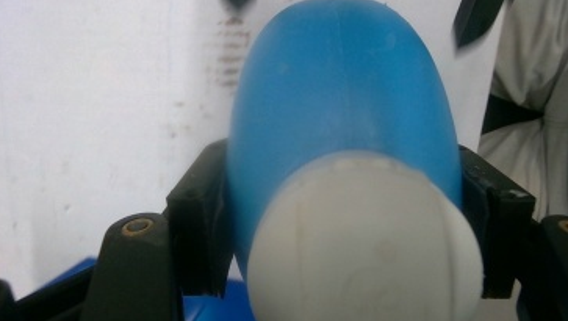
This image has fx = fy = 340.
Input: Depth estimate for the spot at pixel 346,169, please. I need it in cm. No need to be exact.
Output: 6 cm
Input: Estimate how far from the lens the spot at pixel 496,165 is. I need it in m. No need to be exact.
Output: 0.45 m
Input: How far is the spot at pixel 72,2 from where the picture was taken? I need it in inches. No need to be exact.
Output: 13 in
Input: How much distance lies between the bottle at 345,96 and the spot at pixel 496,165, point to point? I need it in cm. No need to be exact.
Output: 46 cm
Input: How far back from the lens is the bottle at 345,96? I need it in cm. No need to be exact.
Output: 7 cm
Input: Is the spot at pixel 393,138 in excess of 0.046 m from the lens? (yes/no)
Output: Yes
